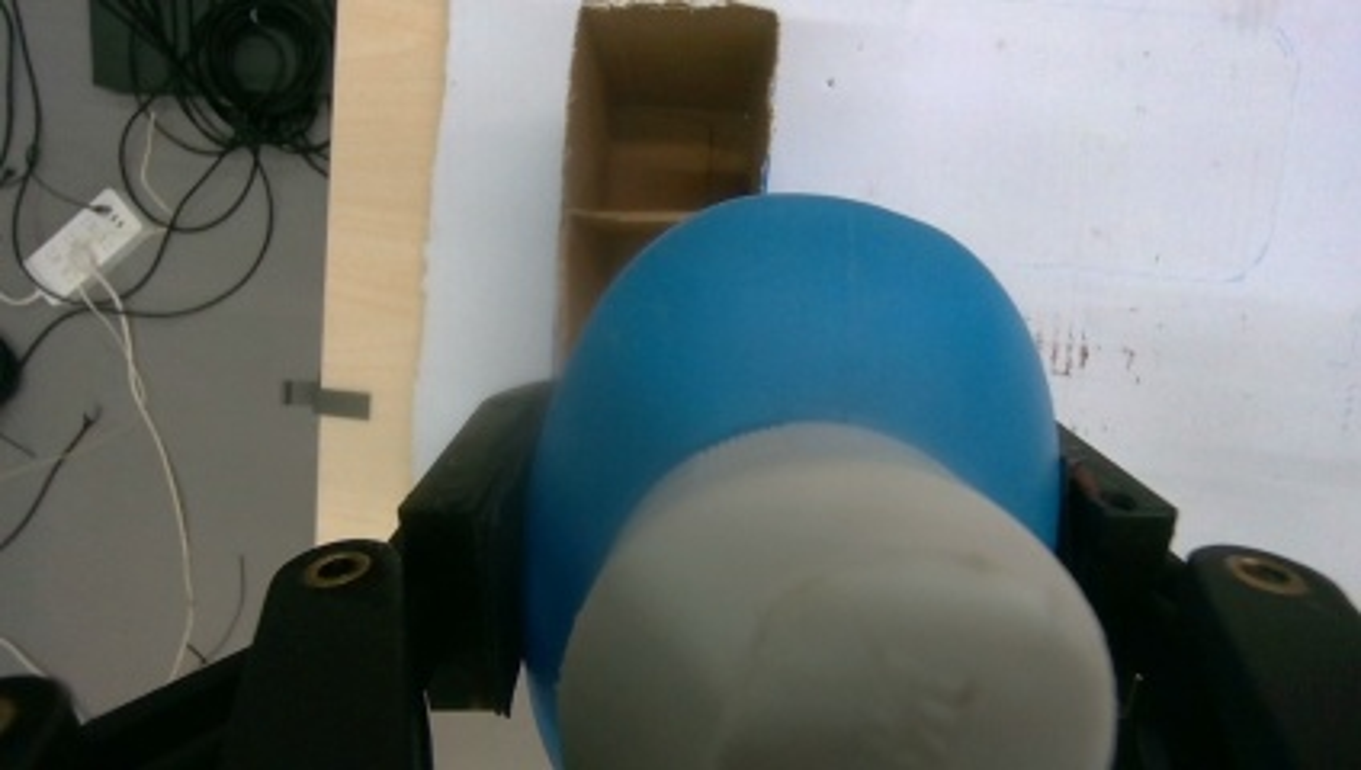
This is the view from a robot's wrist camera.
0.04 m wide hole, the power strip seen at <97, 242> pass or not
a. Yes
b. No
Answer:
b.
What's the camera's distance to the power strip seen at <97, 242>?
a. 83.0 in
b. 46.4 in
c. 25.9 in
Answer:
b.
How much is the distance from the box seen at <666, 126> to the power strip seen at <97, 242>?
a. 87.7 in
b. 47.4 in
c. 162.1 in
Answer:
b.
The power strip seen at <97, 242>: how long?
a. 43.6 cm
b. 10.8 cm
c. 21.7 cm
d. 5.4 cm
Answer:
c.
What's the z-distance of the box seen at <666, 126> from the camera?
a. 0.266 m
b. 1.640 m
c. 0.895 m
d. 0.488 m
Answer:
d.
